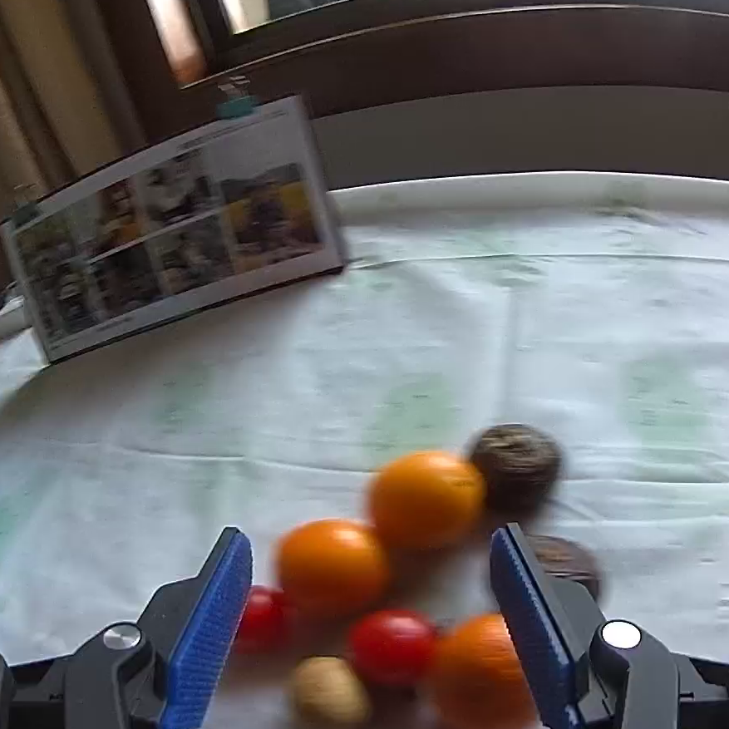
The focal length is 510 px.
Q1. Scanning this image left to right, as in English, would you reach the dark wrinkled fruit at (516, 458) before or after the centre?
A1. after

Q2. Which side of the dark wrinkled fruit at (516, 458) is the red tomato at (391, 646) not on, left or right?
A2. right

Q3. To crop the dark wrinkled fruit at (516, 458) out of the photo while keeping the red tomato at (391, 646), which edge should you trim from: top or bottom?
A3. top

